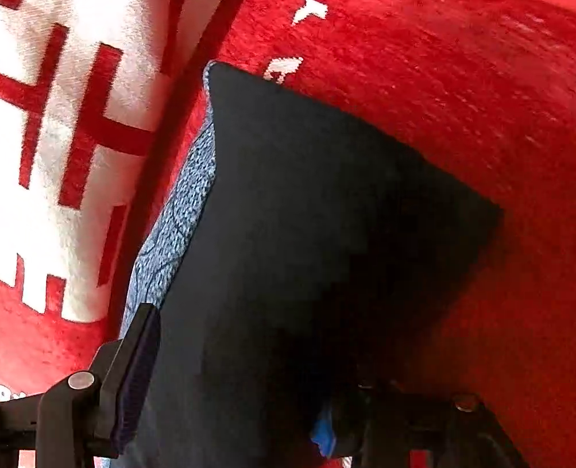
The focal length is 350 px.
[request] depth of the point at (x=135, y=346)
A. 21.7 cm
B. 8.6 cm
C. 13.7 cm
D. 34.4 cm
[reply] B.
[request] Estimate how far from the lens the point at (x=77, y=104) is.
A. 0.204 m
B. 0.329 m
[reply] A.
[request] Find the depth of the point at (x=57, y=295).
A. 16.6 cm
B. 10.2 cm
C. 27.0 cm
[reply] C.
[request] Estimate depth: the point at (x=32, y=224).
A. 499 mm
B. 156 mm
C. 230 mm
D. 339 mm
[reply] C.
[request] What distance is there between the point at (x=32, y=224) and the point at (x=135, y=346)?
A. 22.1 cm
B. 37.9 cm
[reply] A.
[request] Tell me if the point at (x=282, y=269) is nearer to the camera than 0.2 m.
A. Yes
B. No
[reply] A.
